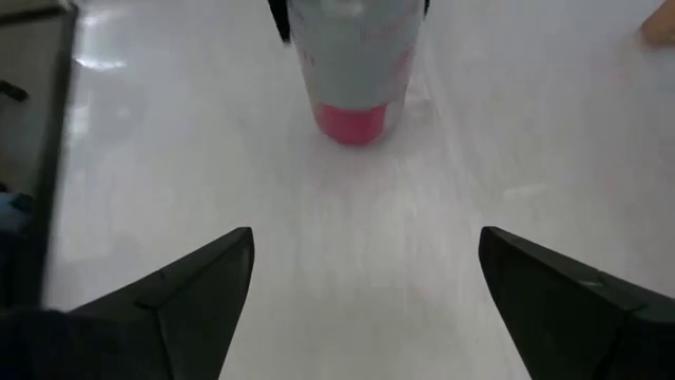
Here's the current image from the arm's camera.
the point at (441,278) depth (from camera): 226 millimeters
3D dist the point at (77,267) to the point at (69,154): 99 millimeters
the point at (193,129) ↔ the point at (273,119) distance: 67 millimeters
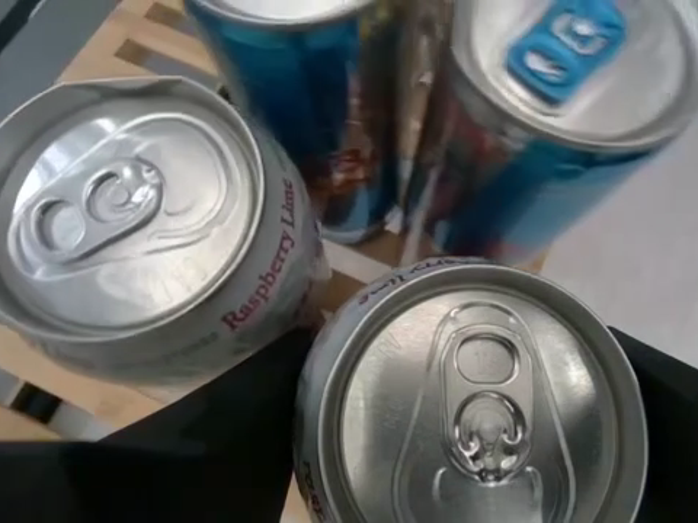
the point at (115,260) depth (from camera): 93 millimeters
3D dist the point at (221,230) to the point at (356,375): 39 millimeters
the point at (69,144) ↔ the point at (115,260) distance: 28 millimeters
